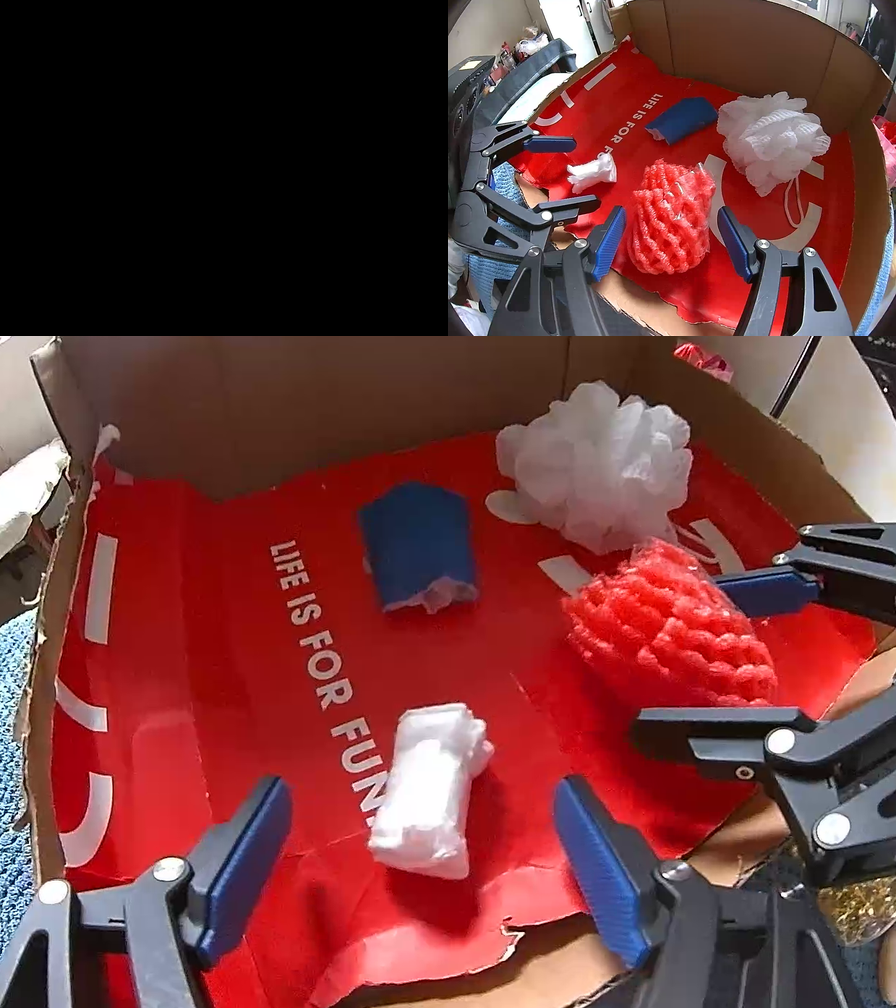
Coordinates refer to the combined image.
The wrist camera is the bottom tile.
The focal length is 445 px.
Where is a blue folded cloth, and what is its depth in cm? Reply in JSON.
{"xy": [421, 548], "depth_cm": 17.9}
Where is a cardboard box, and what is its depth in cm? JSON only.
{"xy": [348, 353], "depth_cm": 18.3}
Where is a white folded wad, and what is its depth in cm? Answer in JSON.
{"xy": [432, 794], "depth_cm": 11.7}
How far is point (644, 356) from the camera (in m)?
0.229
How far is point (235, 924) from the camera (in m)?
0.074
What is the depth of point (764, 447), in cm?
18.2
